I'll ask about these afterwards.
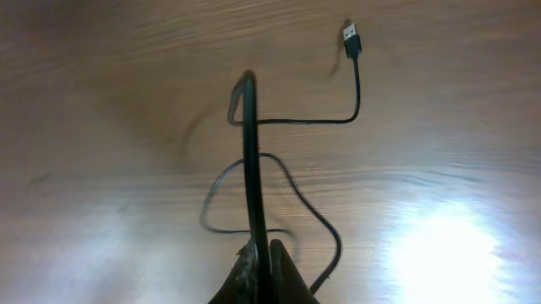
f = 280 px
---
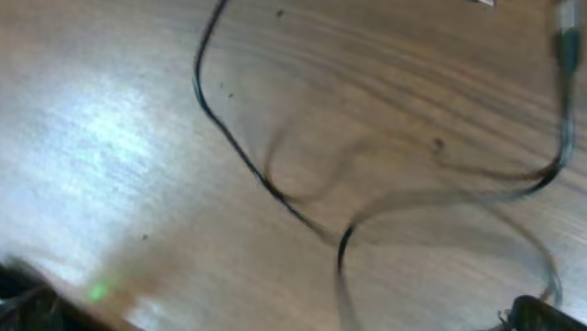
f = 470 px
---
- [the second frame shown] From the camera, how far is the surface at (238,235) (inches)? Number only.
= 13.2
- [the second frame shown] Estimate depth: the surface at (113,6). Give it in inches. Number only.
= 12.1
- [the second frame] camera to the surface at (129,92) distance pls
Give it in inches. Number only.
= 12.9
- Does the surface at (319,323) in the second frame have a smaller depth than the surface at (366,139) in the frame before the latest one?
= No
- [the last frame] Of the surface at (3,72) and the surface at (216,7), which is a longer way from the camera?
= surface at (3,72)
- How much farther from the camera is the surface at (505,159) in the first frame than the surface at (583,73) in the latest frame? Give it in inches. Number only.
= 2.0
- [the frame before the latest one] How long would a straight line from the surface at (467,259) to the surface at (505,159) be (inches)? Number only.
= 4.6
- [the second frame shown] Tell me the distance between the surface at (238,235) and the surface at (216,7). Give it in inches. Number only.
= 6.2
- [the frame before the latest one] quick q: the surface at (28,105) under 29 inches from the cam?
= Yes
